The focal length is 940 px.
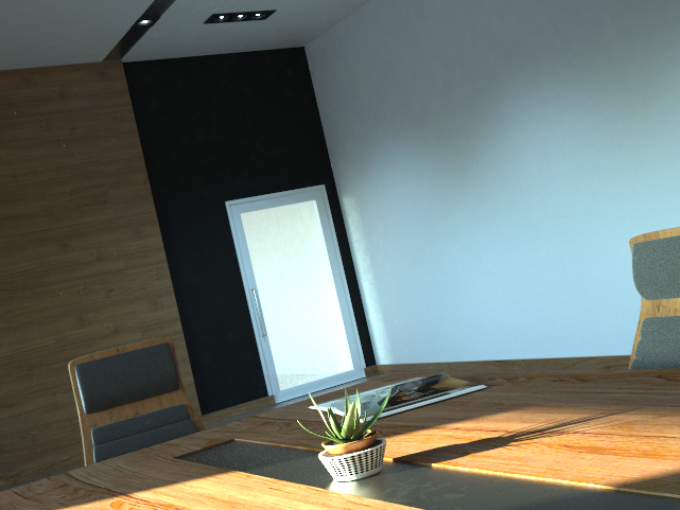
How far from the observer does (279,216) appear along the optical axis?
10057 mm

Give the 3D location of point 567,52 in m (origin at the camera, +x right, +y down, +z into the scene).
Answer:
(1.71, -1.53, 7.11)

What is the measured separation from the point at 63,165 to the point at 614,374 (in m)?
7.34

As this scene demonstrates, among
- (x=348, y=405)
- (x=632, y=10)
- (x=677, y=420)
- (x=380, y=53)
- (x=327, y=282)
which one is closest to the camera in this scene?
(x=677, y=420)

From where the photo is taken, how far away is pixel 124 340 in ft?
29.4

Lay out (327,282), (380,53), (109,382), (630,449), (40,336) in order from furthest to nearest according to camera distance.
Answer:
(327,282), (380,53), (40,336), (109,382), (630,449)

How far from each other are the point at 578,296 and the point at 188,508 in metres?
5.93

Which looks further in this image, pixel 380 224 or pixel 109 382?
pixel 380 224

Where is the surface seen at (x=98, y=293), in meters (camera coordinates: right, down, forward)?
(-2.29, 0.36, 8.90)

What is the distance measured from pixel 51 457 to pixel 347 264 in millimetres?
3704

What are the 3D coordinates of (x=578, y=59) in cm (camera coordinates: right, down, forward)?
(178, -146, 703)

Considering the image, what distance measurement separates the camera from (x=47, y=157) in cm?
882

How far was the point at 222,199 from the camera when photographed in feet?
31.9

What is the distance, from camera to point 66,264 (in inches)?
346

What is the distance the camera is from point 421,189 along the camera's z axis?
356 inches

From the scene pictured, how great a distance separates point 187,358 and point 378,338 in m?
2.17

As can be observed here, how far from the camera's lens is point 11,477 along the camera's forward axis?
27.2 feet

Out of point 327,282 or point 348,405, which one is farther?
point 327,282

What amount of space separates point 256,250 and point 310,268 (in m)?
0.66

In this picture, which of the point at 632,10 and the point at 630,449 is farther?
the point at 632,10

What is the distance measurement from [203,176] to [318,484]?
792 cm

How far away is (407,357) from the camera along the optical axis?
32.2 feet

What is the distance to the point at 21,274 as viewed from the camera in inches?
338
